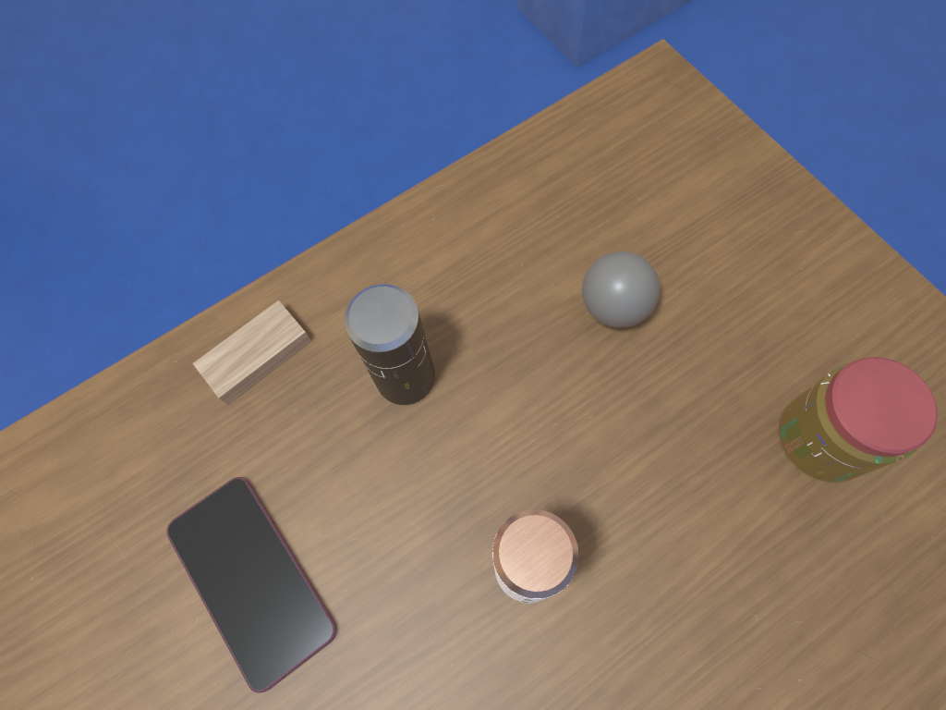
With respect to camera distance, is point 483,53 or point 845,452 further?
point 483,53

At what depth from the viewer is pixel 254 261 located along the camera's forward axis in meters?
1.340

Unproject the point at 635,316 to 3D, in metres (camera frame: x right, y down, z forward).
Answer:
(0.137, -0.032, 0.559)

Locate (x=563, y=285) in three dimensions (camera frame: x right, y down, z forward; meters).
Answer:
(0.085, -0.065, 0.621)

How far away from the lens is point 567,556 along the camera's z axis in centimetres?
40.3

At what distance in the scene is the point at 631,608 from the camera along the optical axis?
1.690ft

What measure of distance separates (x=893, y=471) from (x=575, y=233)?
1.116ft

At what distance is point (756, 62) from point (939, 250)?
559mm

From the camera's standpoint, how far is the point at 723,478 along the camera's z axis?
54.9 centimetres

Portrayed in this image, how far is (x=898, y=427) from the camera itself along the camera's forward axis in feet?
1.510

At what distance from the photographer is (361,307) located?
1.546 feet

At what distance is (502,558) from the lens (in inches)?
15.92

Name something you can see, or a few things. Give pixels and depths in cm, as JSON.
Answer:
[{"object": "can", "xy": [391, 342], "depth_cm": 46.1}]

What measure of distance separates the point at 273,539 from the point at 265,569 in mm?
23

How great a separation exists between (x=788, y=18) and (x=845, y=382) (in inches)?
54.65

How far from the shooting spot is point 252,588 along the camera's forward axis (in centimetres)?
52.4

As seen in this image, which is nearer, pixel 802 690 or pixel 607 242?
pixel 802 690

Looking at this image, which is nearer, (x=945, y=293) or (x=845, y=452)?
(x=845, y=452)
